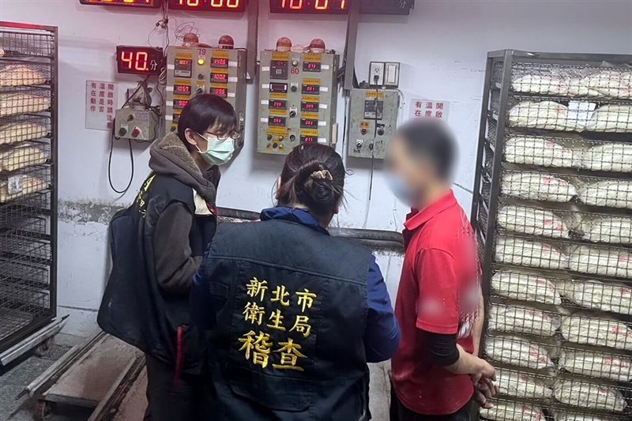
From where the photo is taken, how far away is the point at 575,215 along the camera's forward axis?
7.73 feet

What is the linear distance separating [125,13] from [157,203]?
1.88 m

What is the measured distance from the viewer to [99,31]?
3090 millimetres

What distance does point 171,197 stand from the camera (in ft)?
5.26

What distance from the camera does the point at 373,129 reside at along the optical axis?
280cm

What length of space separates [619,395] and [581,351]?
0.26 m

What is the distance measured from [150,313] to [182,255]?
0.24m

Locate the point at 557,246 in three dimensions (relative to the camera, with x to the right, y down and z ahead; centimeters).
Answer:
(104, 15, 238)

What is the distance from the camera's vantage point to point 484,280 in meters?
2.41

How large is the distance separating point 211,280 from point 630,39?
249 cm

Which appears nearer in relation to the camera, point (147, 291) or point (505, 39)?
point (147, 291)

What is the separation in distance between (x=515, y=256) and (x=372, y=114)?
983 mm

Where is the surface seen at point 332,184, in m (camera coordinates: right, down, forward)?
(0.04, -0.06, 1.28)

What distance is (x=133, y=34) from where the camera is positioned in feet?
10.0

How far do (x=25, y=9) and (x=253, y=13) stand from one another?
1.37 metres

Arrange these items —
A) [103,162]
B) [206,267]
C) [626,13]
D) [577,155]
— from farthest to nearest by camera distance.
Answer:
[103,162] > [626,13] > [577,155] > [206,267]

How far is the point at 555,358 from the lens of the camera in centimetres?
245

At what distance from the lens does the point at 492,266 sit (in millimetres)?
2408

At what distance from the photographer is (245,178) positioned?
311 cm

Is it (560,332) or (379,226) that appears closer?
(560,332)

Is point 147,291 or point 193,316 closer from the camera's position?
point 193,316

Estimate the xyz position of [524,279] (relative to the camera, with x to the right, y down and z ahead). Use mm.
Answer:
(898, 295, 2365)

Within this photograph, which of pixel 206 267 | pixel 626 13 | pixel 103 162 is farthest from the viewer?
pixel 103 162
